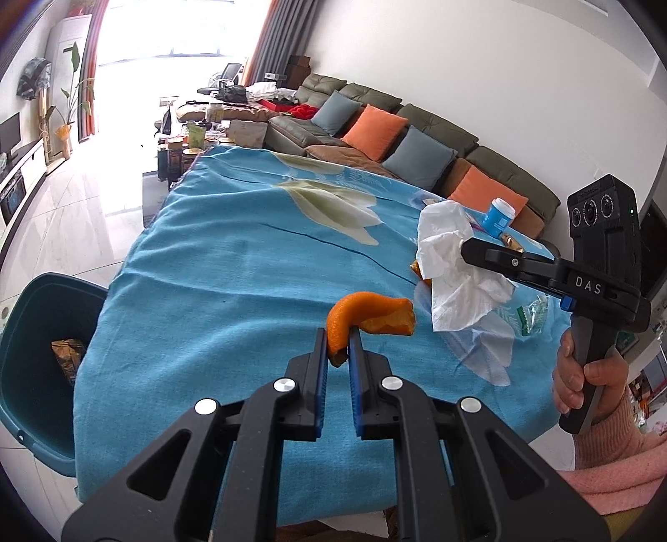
How far is the curled orange peel strip from me, looking through this camera? (Use "missing" if it's out of view.) -> ~13.7 centimeters.
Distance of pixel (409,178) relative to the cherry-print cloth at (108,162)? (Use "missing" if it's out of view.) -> missing
